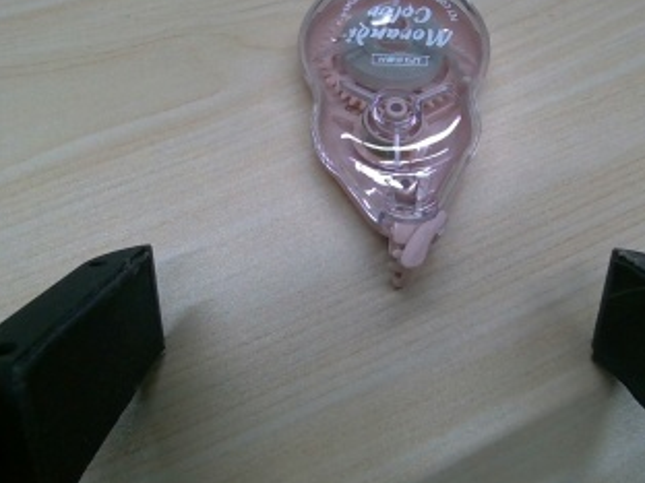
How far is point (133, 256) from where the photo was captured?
0.080m

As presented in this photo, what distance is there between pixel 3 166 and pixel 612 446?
16.0cm

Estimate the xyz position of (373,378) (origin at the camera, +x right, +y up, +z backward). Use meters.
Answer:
(0.011, -0.029, -0.094)

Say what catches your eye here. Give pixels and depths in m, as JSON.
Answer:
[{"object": "pink correction tape dispenser", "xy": [395, 108], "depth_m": 0.111}]

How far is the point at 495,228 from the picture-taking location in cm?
10.8

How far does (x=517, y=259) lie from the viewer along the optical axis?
0.343ft

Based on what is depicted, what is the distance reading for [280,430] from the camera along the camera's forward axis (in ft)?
0.297

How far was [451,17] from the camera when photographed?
0.397 ft

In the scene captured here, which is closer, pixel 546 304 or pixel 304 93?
pixel 546 304

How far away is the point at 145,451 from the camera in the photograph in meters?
0.090

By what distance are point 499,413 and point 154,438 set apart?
70mm

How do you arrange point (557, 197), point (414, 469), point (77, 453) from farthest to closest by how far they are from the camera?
1. point (557, 197)
2. point (414, 469)
3. point (77, 453)

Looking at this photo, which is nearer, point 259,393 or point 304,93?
point 259,393

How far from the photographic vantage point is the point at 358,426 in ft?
0.296

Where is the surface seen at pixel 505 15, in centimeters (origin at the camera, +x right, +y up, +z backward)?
(5.9, 7.3, -14.1)

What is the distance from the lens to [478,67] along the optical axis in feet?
0.391

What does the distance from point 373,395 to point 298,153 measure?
0.211 feet

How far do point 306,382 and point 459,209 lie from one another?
0.183 feet
